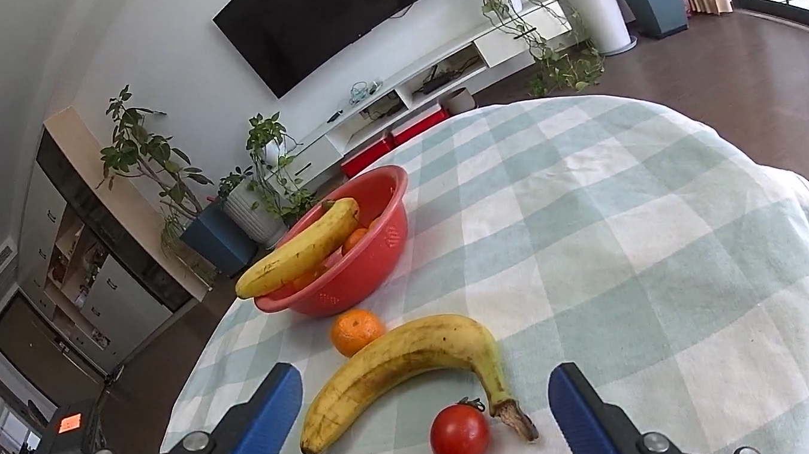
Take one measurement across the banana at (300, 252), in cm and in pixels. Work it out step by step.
Physical span ≈ 3.5 cm
Edge pixels: (289, 240), (314, 268)
Span in pixels = √((314 − 289)² + (268 − 240)²) = 38 px
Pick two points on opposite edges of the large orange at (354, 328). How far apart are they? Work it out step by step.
Physical span ≈ 3.7 cm
Edge pixels: (333, 344), (375, 314)
Span in pixels = √((375 − 333)² + (344 − 314)²) = 52 px
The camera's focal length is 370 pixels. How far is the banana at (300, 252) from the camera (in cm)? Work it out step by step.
Distance from the camera = focal length × physical span / span in pixels = 370 × 3.5 / 38 = 34.1 cm
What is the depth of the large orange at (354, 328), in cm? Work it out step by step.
Distance from the camera = focal length × physical span / span in pixels = 370 × 3.7 / 52 = 26.3 cm
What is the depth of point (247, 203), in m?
2.155
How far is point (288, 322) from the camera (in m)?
0.378
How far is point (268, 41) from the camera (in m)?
1.765
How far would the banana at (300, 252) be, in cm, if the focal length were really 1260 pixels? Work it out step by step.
Distance from the camera = focal length × physical span / span in pixels = 1260 × 3.5 / 38 = 116.1 cm
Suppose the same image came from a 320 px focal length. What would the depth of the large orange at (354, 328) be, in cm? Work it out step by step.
Distance from the camera = focal length × physical span / span in pixels = 320 × 3.7 / 52 = 22.8 cm
